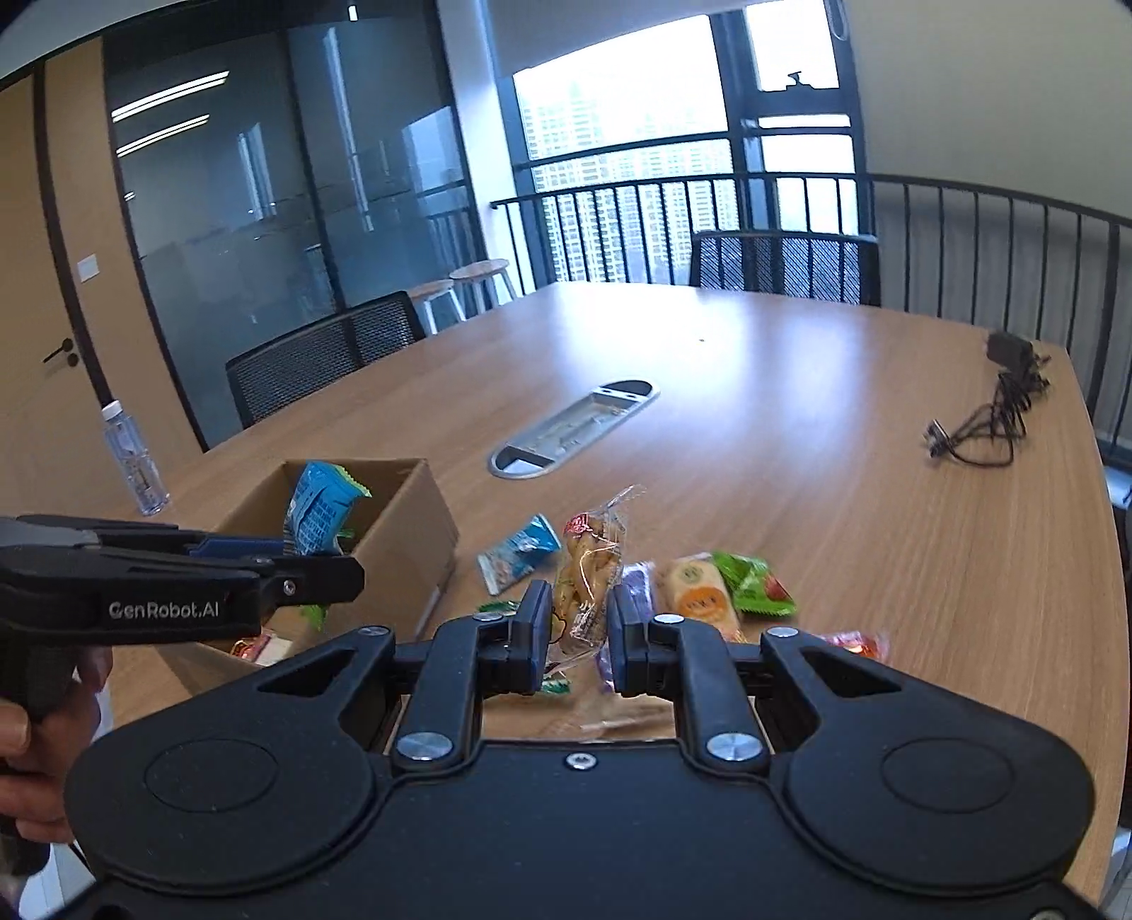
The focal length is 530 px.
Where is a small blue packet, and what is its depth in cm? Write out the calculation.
Pixel: (520, 556)
Edge pixels: (482, 578), (554, 531)
Size in the image = √((554 − 482)² + (578 − 531)²) = 86 px
Actual size ≈ 6.8 cm
Depth = focal length × actual size / size in the image = 530 × 6.8 / 86 = 41.9 cm
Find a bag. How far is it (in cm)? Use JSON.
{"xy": [318, 507], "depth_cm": 18.4}
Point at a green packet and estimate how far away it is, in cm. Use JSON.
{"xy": [753, 579], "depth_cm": 32.2}
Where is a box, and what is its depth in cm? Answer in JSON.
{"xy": [410, 524], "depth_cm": 34.9}
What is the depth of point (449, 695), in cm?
6.9
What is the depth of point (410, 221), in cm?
223.5
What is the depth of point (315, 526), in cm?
18.1
